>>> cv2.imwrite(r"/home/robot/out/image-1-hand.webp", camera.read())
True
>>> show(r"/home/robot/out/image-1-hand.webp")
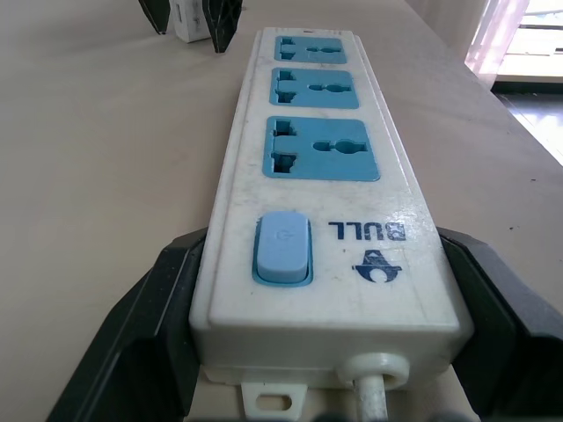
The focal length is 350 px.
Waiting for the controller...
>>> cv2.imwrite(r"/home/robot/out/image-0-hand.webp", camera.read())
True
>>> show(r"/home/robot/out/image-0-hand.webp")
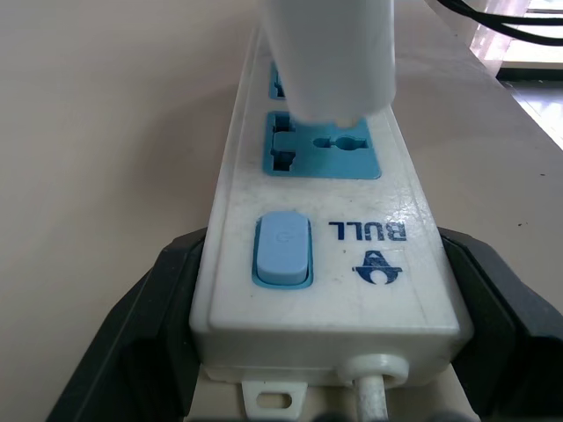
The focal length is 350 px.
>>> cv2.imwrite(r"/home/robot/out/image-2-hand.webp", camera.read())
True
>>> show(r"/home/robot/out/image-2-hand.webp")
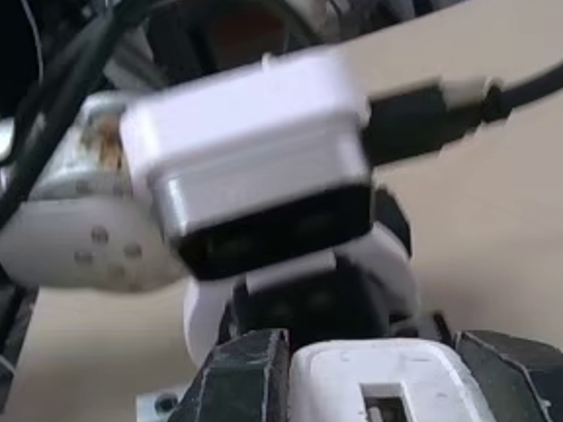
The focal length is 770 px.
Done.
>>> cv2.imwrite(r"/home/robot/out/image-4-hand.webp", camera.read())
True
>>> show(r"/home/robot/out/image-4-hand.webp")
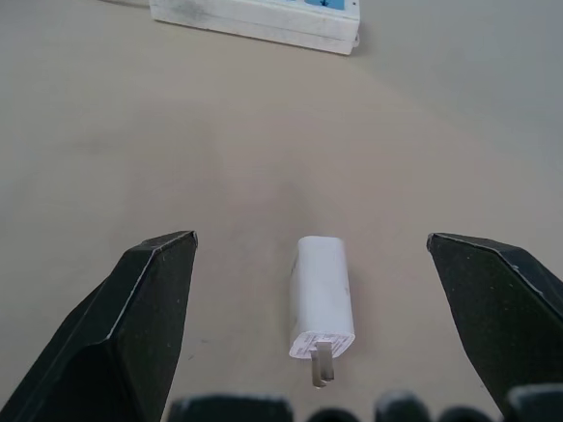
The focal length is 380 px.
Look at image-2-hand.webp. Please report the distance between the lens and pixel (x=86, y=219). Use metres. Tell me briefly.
From the lens, pixel (x=86, y=219) is about 0.264 m away.

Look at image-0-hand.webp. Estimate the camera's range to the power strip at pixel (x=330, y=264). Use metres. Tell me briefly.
The estimated depth of the power strip at pixel (x=330, y=264) from the camera is 0.076 m.

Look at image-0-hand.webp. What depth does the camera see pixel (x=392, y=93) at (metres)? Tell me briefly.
Along the camera's viewing axis, pixel (x=392, y=93) is 0.078 m out.

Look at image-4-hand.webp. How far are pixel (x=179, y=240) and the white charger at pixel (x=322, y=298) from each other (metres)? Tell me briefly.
A string stretched from pixel (x=179, y=240) to the white charger at pixel (x=322, y=298) would measure 0.094 m.

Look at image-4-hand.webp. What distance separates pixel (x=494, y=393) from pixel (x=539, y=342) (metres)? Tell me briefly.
The distance separating pixel (x=494, y=393) and pixel (x=539, y=342) is roughly 0.018 m.

